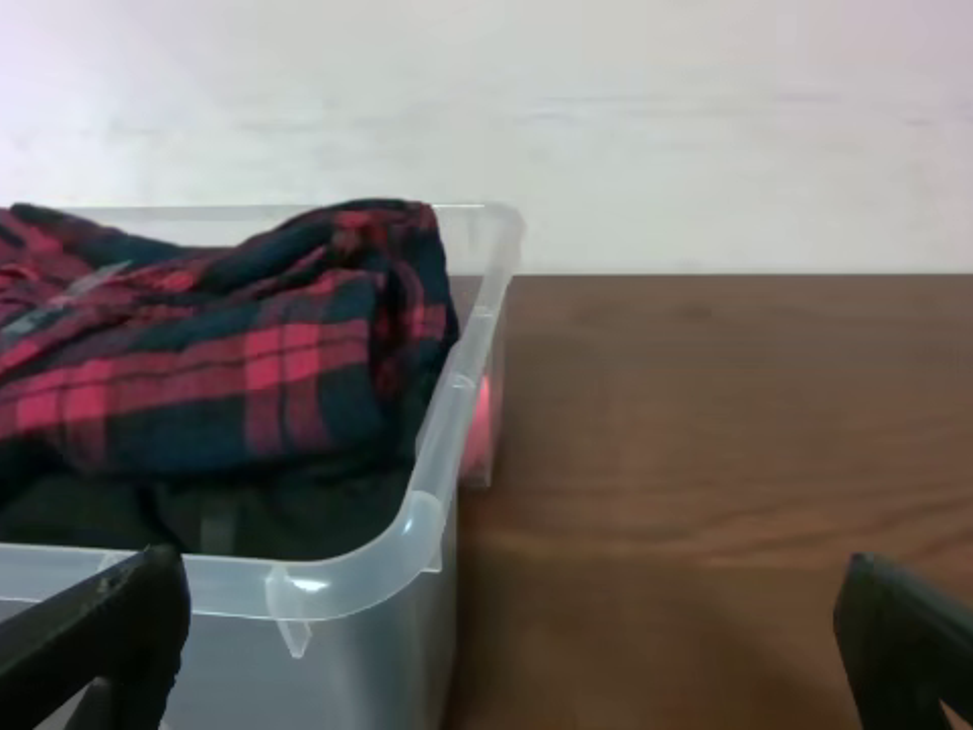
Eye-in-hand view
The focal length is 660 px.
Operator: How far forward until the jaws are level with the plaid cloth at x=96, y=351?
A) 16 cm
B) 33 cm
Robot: A)
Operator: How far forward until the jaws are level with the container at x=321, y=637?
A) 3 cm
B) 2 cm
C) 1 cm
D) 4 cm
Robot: D)
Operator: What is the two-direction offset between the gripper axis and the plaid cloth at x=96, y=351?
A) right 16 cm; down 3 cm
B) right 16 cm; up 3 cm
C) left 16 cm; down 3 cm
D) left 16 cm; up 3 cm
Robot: C)
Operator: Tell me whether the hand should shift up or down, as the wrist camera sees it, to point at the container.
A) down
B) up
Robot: A)
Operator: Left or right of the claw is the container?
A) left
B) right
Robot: A)
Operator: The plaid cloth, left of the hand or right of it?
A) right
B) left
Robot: B)
